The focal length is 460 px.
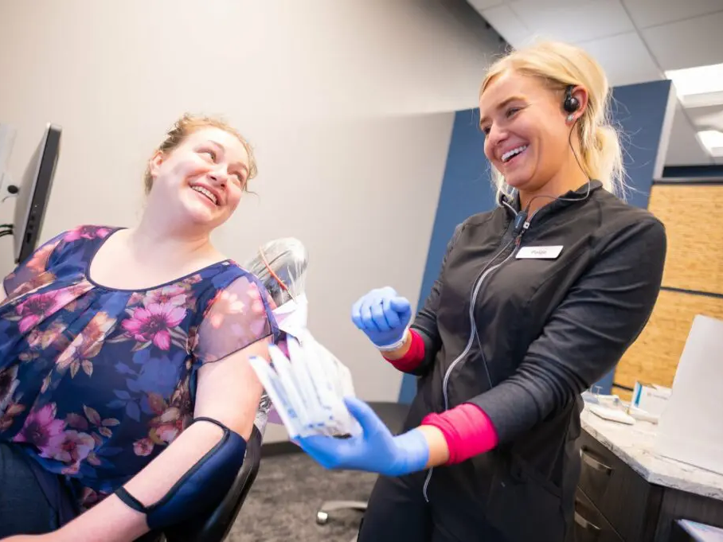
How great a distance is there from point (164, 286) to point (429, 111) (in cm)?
284

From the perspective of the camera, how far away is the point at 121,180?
2076 mm

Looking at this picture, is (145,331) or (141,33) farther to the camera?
(141,33)

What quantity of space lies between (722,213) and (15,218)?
2.71 m

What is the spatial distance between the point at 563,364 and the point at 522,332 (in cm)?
12

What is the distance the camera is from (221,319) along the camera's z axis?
950mm

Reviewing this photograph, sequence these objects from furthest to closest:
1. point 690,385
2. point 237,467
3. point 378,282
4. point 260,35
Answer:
point 378,282 > point 260,35 > point 690,385 > point 237,467

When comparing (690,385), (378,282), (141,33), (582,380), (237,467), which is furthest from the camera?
(378,282)

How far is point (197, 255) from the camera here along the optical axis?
1.09 meters

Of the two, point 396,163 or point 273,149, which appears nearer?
point 273,149

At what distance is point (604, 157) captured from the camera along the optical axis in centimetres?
98

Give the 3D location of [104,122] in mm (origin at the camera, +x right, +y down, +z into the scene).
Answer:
(-1113, -646, 1997)

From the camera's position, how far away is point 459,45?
3576 millimetres

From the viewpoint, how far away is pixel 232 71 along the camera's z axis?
2333mm

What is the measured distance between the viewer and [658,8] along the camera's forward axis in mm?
2865

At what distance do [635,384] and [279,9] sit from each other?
2.53 m

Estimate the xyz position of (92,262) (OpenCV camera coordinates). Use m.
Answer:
(-0.63, -0.02, 1.08)

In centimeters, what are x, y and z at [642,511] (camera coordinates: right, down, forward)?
(64, 54, 103)

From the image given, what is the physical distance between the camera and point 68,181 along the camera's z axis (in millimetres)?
1953

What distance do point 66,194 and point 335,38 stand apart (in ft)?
5.69

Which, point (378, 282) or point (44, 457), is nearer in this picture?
point (44, 457)

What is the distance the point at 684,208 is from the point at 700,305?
1.49 ft

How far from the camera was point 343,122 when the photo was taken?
284 cm
